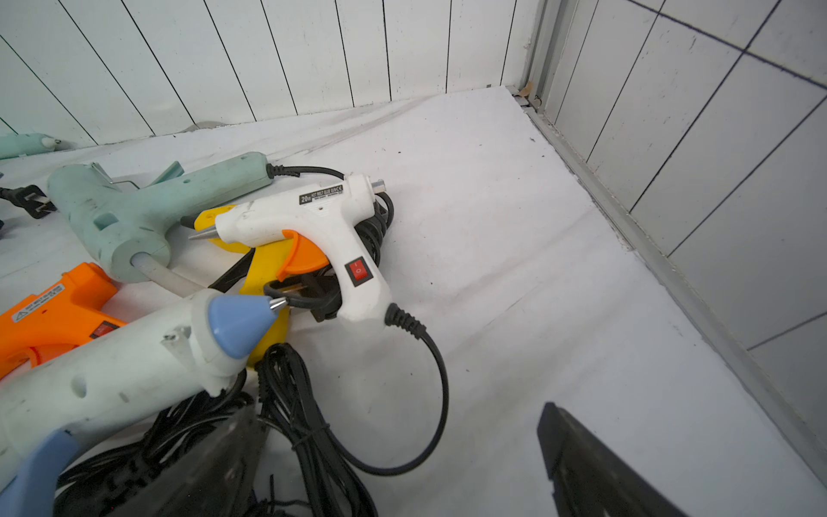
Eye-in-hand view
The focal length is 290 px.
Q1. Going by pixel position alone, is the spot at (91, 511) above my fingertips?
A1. No

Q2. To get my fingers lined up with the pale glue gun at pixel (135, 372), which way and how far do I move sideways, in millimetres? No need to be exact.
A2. 117 left

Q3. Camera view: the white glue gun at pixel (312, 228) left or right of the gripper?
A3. left

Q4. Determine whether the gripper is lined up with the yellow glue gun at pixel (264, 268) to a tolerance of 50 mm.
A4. No

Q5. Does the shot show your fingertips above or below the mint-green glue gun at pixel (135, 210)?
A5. Below

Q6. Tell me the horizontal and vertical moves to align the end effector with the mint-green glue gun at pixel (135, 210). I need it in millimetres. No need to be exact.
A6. 208 left / 20 up

